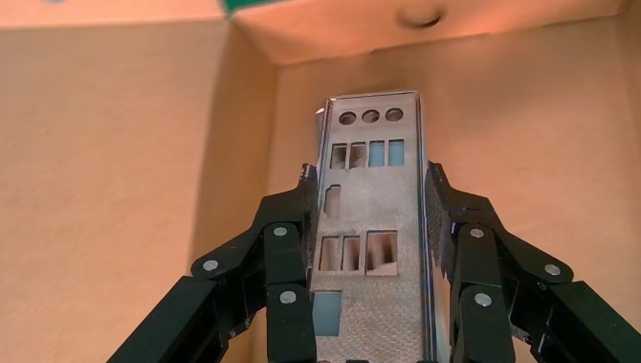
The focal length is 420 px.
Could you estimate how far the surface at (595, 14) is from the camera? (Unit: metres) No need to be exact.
0.18 metres

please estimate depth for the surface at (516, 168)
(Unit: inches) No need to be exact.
7 inches

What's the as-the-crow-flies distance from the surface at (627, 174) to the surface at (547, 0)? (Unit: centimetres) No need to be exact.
8 centimetres

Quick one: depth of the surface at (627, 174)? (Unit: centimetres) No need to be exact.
16 centimetres

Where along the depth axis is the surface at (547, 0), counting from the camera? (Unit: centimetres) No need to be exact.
17 centimetres

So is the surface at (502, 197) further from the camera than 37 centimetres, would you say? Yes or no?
No

